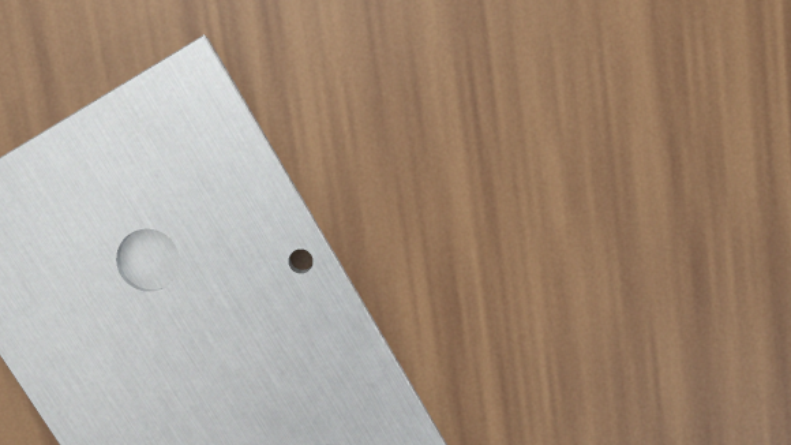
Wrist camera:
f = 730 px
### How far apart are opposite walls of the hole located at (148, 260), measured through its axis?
approximately 0.7 in

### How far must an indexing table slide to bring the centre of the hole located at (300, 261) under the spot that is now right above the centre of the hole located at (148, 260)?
approximately 1.7 in

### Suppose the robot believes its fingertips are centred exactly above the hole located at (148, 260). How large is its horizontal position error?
approximately 2.8 in

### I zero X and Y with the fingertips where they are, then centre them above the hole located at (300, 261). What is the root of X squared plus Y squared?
approximately 1.7 in

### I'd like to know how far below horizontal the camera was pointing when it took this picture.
approximately 85 deg

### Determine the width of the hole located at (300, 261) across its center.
approximately 0.3 in

